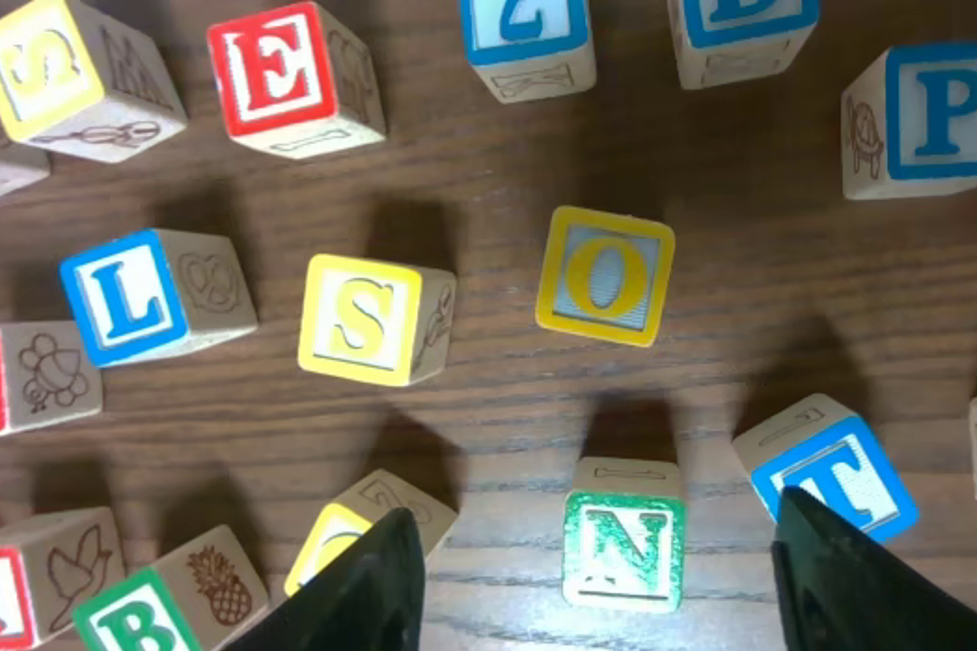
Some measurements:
Query: Can you estimate how wide the yellow-lettered cube at pixel (610, 250) actually is?
Result: 0.030 m
Query: Determine the distance from the blue-faced block at pixel (813, 448) to the yellow-lettered cube at pixel (610, 250).
Result: 0.067 m
